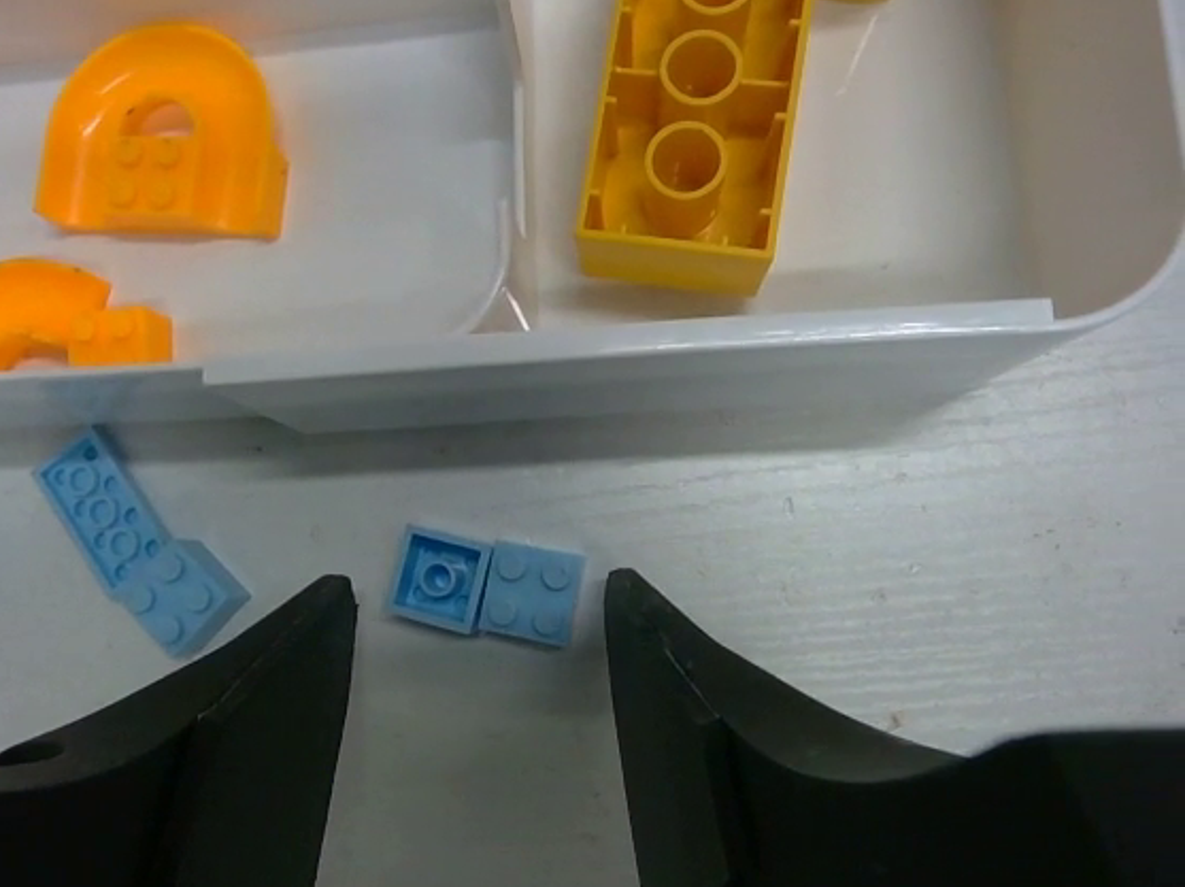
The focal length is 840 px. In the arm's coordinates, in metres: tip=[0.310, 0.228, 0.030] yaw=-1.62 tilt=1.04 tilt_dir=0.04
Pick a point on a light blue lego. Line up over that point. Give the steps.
Light blue lego: at (530, 603)
Going straight down, the gripper lands at: (479, 591)
Error right in the image ≈ 0.009 m
Error up in the image ≈ -0.002 m
Image right, in the arm's axes = (cos(yaw), sin(yaw)) = (cos(-1.62), sin(-1.62)) = (-0.049, -0.999)
Image up, in the arm's axes = (-sin(yaw), cos(yaw)) = (0.999, -0.049)
Move = error right × image right + error up × image up = 0.009 × (-0.049, -0.999) + (-0.002) × (0.999, -0.049) = (-0.002, -0.009) m
Target = tip + move = (0.310, 0.228) + (-0.002, -0.009) = (0.308, 0.219) m
Length of the move = √((-0.002)² + (-0.009)²) = 0.009 m
Lined up already (within 0.02 m)? 0.009 < 0.02, so yes
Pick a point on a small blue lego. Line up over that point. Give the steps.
Small blue lego: at (179, 594)
Going straight down, the gripper lands at: (479, 591)
Error right in the image ≈ -0.056 m
Error up in the image ≈ 0.000 m
Image right, in the arm's axes = (cos(yaw), sin(yaw)) = (cos(-1.62), sin(-1.62)) = (-0.049, -0.999)
Image up, in the arm's axes = (-sin(yaw), cos(yaw)) = (0.999, -0.049)
Move = error right × image right + error up × image up = -0.056 × (-0.049, -0.999) + 0.000 × (0.999, -0.049) = (0.003, 0.056) m
Target = tip + move = (0.310, 0.228) + (0.003, 0.056) = (0.313, 0.284) m
Length of the move = √(0.003² + 0.056²) = 0.056 m
Lined up already (within 0.02 m)? 0.056 ≥ 0.02, so no
